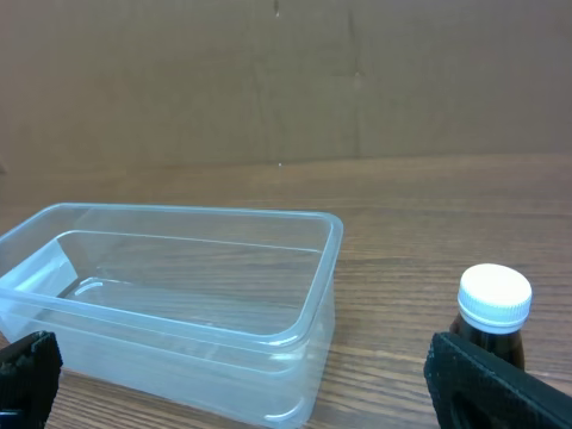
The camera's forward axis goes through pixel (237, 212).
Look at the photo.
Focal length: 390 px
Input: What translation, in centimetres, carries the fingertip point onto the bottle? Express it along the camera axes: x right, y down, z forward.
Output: [11.1, -0.2, 6.9]
